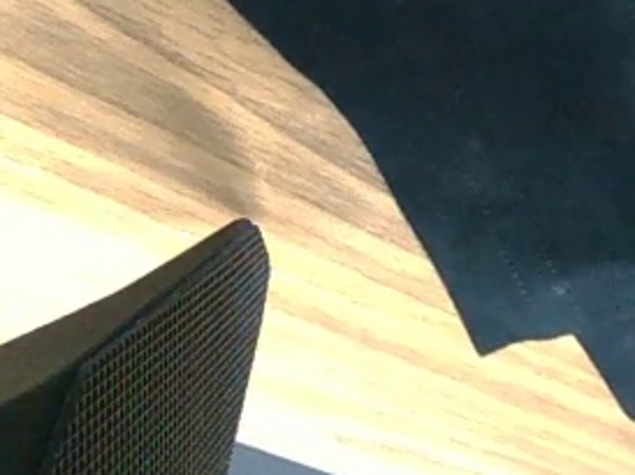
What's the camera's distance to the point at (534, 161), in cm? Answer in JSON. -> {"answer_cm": 13.7}
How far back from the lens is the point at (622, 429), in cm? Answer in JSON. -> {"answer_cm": 20.6}
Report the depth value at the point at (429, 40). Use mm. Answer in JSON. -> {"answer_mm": 123}
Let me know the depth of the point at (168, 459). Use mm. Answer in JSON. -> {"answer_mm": 120}
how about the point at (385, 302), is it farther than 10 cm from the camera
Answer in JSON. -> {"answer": true}
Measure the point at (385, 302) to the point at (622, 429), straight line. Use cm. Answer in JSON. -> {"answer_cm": 7.1}
